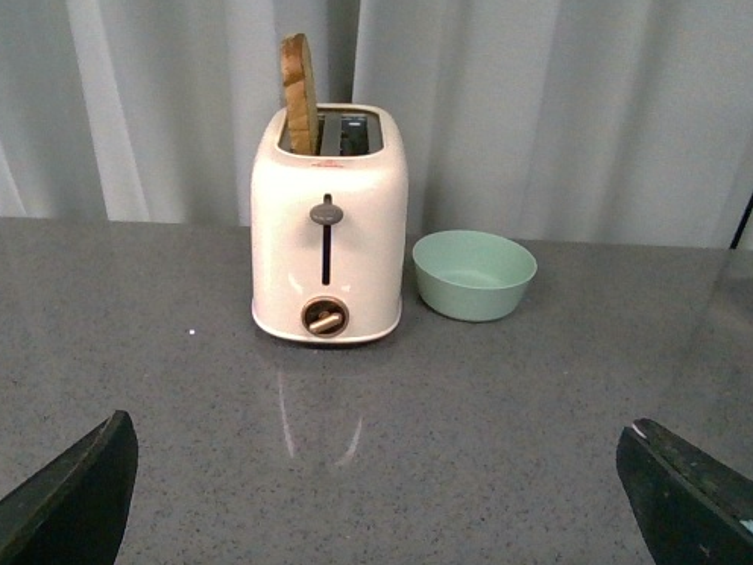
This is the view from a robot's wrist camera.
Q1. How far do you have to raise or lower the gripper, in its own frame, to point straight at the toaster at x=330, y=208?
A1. down 9.0 cm

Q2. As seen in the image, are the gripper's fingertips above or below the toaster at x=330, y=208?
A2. below

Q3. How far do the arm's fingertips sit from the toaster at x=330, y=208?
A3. 35.7 cm

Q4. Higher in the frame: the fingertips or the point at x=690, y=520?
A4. the fingertips

